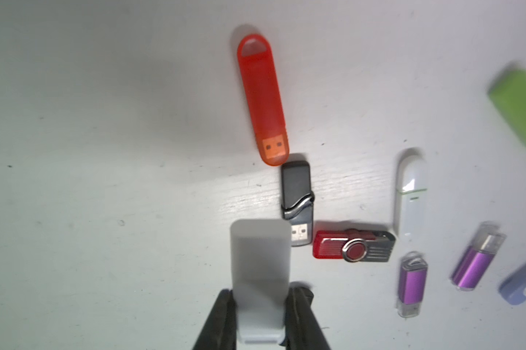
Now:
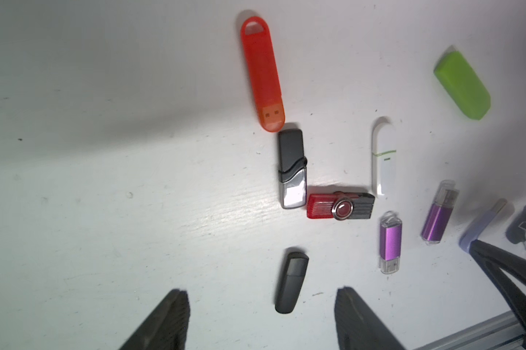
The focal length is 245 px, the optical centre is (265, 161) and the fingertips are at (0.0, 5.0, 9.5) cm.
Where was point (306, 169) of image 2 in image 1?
[313, 206]
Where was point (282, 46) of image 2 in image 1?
[289, 65]
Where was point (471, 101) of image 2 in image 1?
out of view
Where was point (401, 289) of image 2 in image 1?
[421, 330]
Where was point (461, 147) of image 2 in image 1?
[516, 184]
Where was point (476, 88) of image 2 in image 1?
out of view
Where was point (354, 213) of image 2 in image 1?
[369, 256]
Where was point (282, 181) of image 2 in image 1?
[285, 218]
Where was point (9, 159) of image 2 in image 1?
[1, 184]
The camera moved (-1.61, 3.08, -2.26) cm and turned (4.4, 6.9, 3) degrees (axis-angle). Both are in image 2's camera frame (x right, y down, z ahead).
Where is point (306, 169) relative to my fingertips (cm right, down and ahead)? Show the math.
In image 1: (313, 206)
Lens distortion: small
With the camera's turn undone = (313, 206) rotated by (-4.4, -6.9, -3) degrees = (286, 223)
Parallax in y = 223 - 169 = 54 px
Pixels from centre = 223 - 161 = 62 px
Depth = (focal length · move down - pixels from centre · move ahead) / parallax = (245 · 3.08 - 62 · (-2.26)) / 54 = (754.6 - (-140.12)) / 54 = 894.72 / 54 = 16.6 cm
Right of the camera = (x - centre x) · depth / focal length = (306 - 265) · 16.6 / 245 = 2.8 cm
Down from the camera = (y - centre y) · depth / focal length = (169 - 161) · 16.6 / 245 = 0.5 cm
From the fingertips = (right, down, depth) - fingertips = (2.8, 0.5, 16.6) - (0.0, 5.0, 9.5) = (2.8, -4.5, 7.1) cm
If I closed now, would that point be between the fingertips? no
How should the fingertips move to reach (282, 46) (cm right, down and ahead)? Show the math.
In image 1: (289, 65)
Lens distortion: small
With the camera's turn undone = (289, 65) rotated by (-4.4, -6.9, -3) degrees = (255, 86)
Parallax in y = 86 - 46 = 40 px
Pixels from centre = 86 - 161 = -75 px
Depth = (focal length · move down - pixels from centre · move ahead) / parallax = (245 · 3.08 - (-75) · (-2.26)) / 40 = (754.6 - 169.5) / 40 = 585.1 / 40 = 14.6 cm
Right of the camera ≈ 1.0 cm
Down from the camera ≈ -6.5 cm
From the fingertips = (right, down, depth) - fingertips = (1.0, -6.5, 14.6) - (0.0, 5.0, 9.5) = (1.0, -11.5, 5.1) cm
If I closed now, would that point be between the fingertips? no
